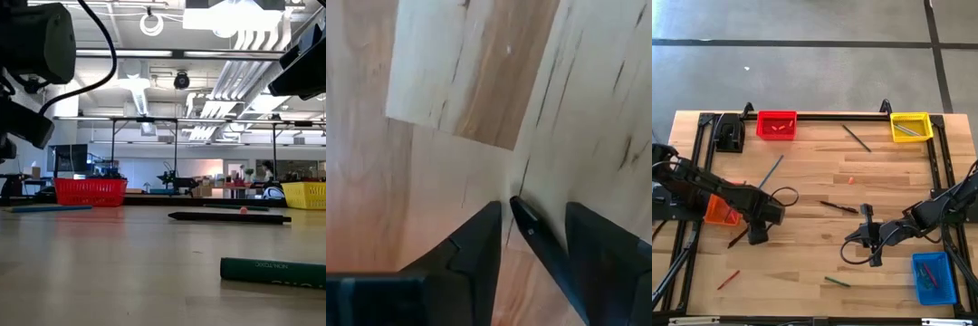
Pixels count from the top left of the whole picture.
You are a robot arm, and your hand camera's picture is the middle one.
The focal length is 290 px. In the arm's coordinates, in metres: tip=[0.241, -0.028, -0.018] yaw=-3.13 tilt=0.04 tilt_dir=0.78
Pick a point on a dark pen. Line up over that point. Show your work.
Dark pen: pixel (536, 246)
Going straight down, the gripper lands at: (538, 216)
Offset right in the image ≈ 0.000 m
Offset up in the image ≈ -0.013 m
Image right, in the arm's axes = (cos(yaw), sin(yaw)) = (cos(-3.13), sin(-3.13)) = (-1.000, -0.012)
Image up, in the arm's axes = (-sin(yaw), cos(yaw)) = (0.012, -1.000)
Move = offset right × image right + offset up × image up = 0.000 × (-1.000, -0.012) + (-0.013) × (0.012, -1.000) = (0.000, 0.013) m
New position = tip + move = (0.241, -0.028) + (0.000, 0.013) = (0.241, -0.015) m
Length of the move = √(0.000² + 0.013²) = 0.013 m
Already lined up (within 0.02 m)? 0.013 < 0.02, so yes
